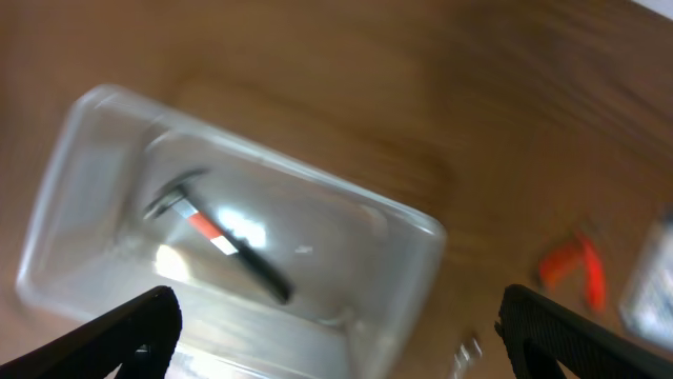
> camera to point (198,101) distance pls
37.8 cm
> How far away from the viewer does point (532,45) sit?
39.4 cm
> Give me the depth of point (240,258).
39.3 cm
